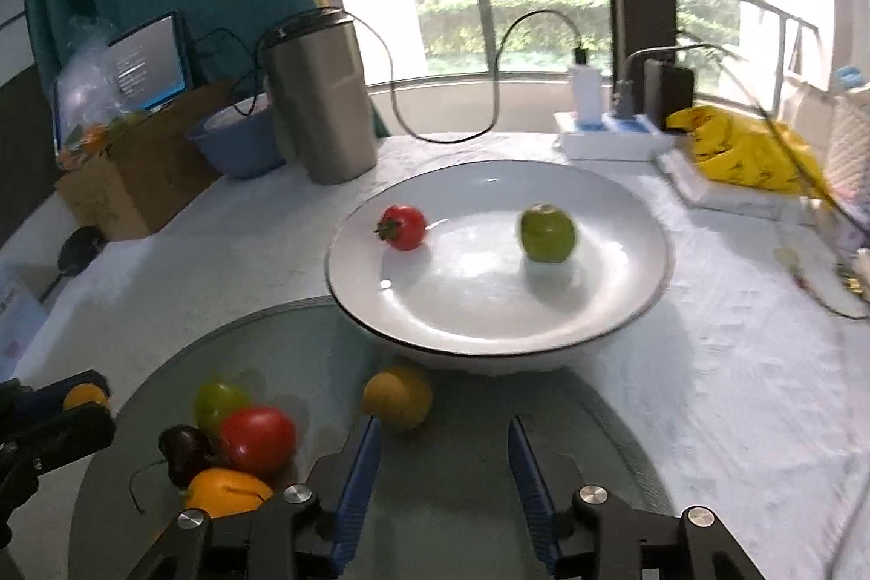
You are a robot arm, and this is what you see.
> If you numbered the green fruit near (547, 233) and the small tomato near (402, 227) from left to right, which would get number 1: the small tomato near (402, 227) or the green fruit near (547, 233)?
The small tomato.
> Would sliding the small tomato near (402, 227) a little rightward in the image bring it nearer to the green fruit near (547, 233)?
Yes.
